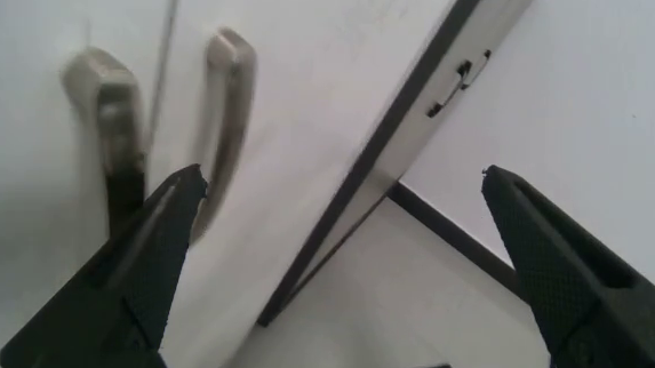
Between the surface at (465, 103) and the surface at (303, 314), the more distant from the lens is the surface at (465, 103).
The camera sees the surface at (620, 29) at a depth of 894 mm.
Taking depth into account, the surface at (511, 141) and the surface at (465, 103) are 173 mm apart.
The surface at (514, 136) is at a depth of 1092 mm.
The z-distance from the camera to the surface at (343, 364) is 854 mm.
